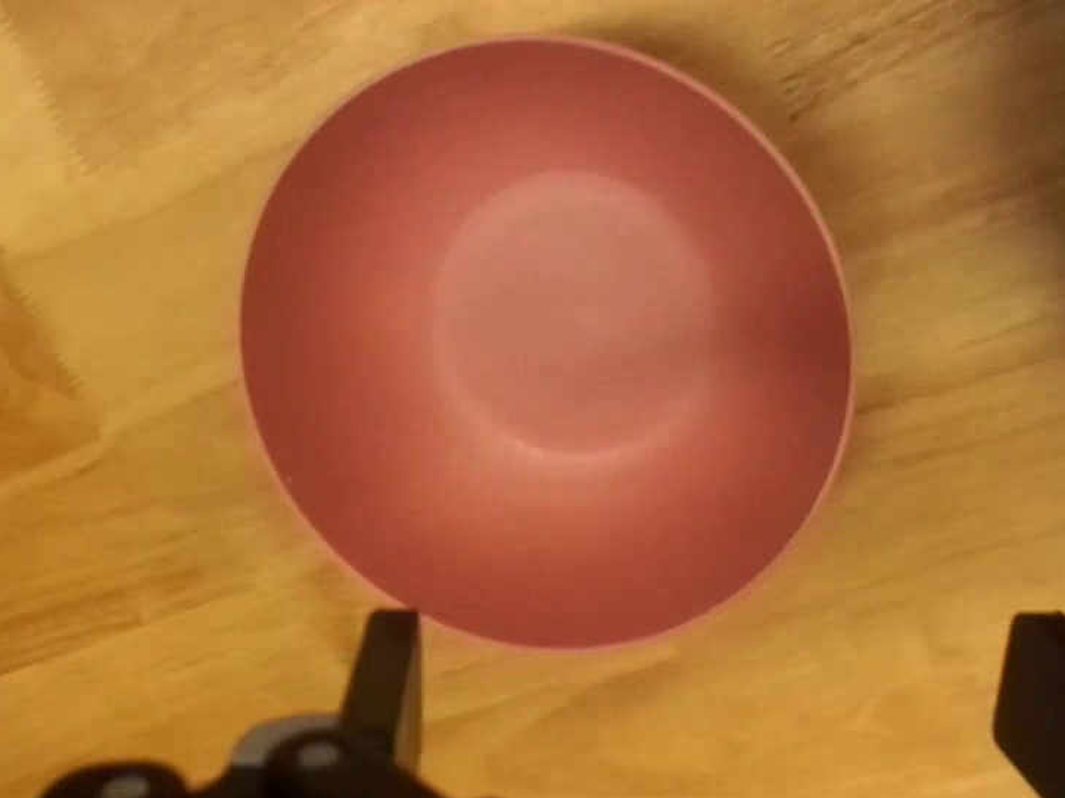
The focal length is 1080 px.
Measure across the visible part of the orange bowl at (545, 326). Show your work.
Real span ≈ 17.5 cm
Edges: (244, 363), (848, 323)
Span in the image = sqrt((848 - 244)^2 + (363 - 323)^2) = 605 px
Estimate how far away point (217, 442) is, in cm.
41.9
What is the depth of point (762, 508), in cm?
33.0
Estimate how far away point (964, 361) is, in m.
0.34
